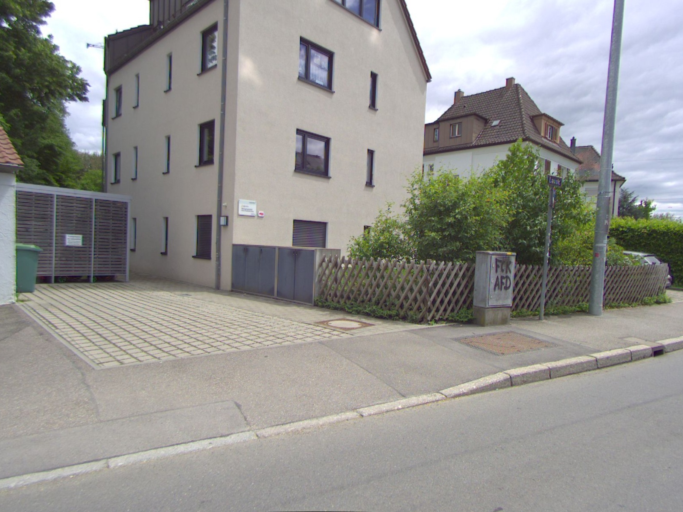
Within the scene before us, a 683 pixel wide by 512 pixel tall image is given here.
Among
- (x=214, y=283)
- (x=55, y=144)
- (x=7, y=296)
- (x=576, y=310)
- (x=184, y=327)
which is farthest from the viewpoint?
(x=55, y=144)

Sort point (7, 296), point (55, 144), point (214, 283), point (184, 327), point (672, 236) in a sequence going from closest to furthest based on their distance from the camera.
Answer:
point (184, 327) < point (7, 296) < point (214, 283) < point (672, 236) < point (55, 144)

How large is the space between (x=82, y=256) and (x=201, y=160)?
14.2ft

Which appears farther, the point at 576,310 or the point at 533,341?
the point at 576,310

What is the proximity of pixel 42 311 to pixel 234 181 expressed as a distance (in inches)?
234

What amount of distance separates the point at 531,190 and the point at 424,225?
3432mm

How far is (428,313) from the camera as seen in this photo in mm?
7687

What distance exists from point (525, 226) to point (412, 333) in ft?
13.7

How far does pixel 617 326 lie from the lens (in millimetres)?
8629

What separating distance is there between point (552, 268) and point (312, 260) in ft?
17.7

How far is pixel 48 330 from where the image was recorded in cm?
594

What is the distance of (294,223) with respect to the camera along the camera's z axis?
13.6m

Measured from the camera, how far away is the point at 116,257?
40.1 ft

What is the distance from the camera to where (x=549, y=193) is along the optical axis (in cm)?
868

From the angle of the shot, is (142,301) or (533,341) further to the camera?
(142,301)

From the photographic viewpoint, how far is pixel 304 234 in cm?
1388

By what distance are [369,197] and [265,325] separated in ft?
33.0

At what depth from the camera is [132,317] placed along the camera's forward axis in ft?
23.2

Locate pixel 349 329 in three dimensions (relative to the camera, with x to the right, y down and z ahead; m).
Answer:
(0.12, 1.13, 6.77)

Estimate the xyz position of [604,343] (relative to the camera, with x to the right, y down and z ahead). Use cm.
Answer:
(430, 137, 711)

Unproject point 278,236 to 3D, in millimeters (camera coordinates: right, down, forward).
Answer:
(-1967, -590, 12991)

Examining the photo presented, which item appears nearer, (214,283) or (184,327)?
(184,327)

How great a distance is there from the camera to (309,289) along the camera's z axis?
9.52 m
